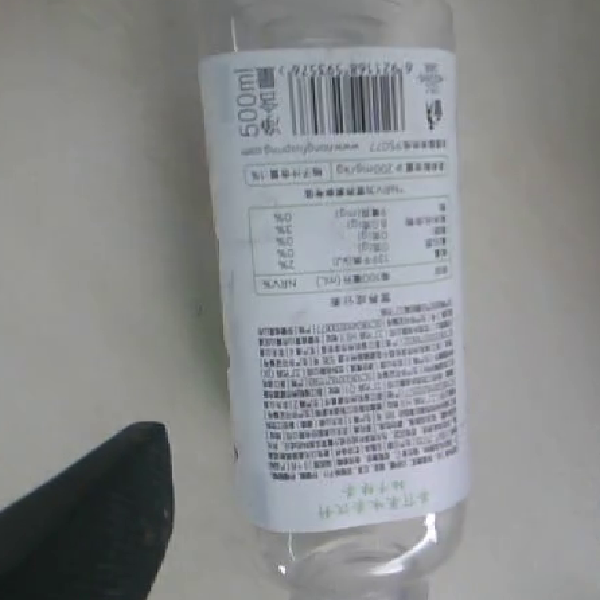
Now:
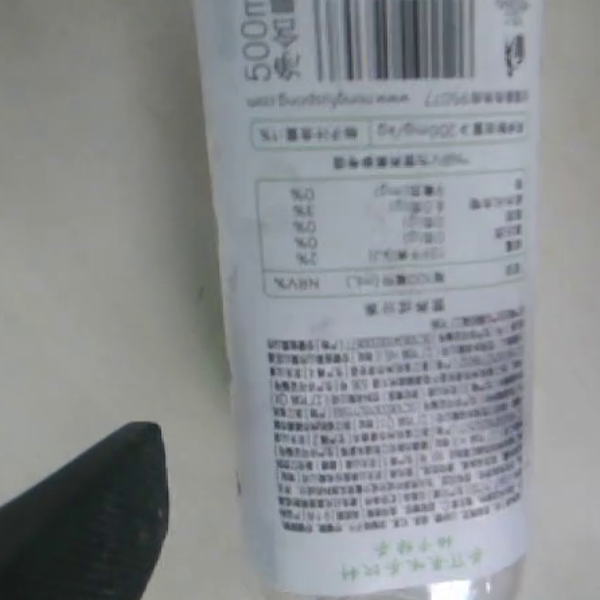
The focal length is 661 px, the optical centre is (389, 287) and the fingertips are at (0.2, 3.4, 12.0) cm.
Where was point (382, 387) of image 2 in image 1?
[345, 362]
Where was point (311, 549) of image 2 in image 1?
[294, 493]
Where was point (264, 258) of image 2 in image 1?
[254, 266]
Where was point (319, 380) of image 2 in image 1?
[297, 357]
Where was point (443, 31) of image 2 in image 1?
[381, 99]
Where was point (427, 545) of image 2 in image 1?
[384, 487]
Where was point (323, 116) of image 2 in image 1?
[297, 160]
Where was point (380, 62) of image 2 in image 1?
[337, 121]
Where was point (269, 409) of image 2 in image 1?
[260, 382]
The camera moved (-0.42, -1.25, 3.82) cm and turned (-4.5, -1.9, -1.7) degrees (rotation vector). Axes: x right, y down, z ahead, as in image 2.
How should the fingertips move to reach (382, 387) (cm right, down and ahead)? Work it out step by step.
In image 1: (345, 362)
Lens distortion: small
With the camera's turn undone = (345, 362) rotated by (4.5, 1.9, 1.7) degrees = (366, 309)
Disparity in y = 309 - 387 = -78 px
Pixels from centre = 309 - 287 = 22 px
Depth = (focal length * move down - pixels from centre * move ahead) / disparity = (661 * (-1.25) - 22 * 3.82) / (-78) = (-826.25 - 84.04) / (-78) = -910.29 / (-78) = 11.7 cm
Right of the camera = (x - centre x) * depth / focal length = (382 - 389) * 11.7 / 661 = -0.1 cm
Down from the camera = (y - centre y) * depth / focal length = (387 - 287) * 11.7 / 661 = 1.8 cm
Offset = (right, down, depth) - fingertips = (-0.1, 1.8, 11.7) - (0.2, 3.4, 12.0) = (-0.3, -1.6, -0.3) cm
Between the fingers? maybe
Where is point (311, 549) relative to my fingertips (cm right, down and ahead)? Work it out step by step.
In image 1: (294, 493)
Lens distortion: small
With the camera's turn undone = (294, 493) rotated by (4.5, 1.9, 1.7) degrees = (313, 434)
Disparity in y = 434 - 549 = -115 px
Pixels from centre = 434 - 287 = 147 px
Depth = (focal length * move down - pixels from centre * move ahead) / disparity = (661 * (-1.25) - 147 * 3.82) / (-115) = (-826.25 - 561.54) / (-115) = -1387.79 / (-115) = 12.1 cm
Right of the camera = (x - centre x) * depth / focal length = (311 - 389) * 12.1 / 661 = -1.4 cm
Down from the camera = (y - centre y) * depth / focal length = (549 - 287) * 12.1 / 661 = 4.8 cm
Offset = (right, down, depth) - fingertips = (-1.4, 4.8, 12.1) - (0.2, 3.4, 12.0) = (-1.6, 1.4, 0.1) cm
Between the fingers? maybe
